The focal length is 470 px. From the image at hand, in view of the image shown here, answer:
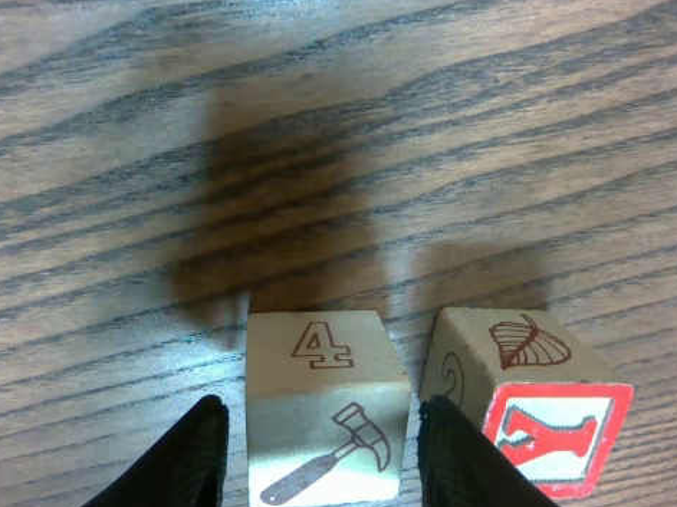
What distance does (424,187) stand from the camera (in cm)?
10.3

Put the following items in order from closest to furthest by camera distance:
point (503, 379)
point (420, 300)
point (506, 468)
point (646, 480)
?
point (506, 468) → point (503, 379) → point (420, 300) → point (646, 480)

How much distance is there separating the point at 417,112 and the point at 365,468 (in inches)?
2.81

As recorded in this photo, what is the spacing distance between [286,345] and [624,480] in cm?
12.5

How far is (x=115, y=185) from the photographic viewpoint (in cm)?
9.2

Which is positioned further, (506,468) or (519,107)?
(519,107)

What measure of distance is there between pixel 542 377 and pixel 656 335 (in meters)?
0.060

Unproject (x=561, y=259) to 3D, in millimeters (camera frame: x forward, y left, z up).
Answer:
(115, -54, -1)

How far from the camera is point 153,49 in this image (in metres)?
0.085

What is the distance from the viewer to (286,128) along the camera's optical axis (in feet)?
0.308

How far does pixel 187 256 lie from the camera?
100 millimetres

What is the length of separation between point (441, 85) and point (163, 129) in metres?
0.056

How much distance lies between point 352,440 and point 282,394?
0.054 ft

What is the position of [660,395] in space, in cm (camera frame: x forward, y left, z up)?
(13.7, -9.3, -4.1)

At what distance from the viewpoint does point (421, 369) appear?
0.396 ft

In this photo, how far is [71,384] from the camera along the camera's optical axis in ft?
0.350

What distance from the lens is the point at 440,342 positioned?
0.112 m

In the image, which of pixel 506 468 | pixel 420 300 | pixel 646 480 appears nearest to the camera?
pixel 506 468

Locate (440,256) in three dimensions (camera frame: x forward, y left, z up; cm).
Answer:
(11.0, -2.4, -0.1)

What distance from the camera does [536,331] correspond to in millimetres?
108

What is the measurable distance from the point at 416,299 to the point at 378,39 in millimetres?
58

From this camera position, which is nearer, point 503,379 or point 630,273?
point 503,379
